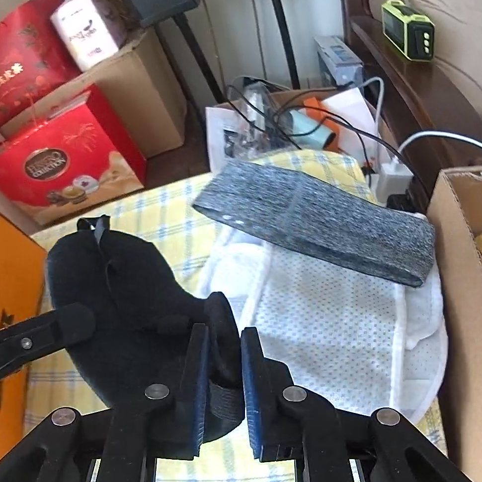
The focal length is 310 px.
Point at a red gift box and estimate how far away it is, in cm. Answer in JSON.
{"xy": [69, 162], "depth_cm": 54.5}
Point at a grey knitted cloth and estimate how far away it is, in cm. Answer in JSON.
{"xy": [284, 207], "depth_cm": 23.4}
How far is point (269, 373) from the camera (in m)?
0.091
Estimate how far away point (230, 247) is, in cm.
26.1
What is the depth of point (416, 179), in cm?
39.5
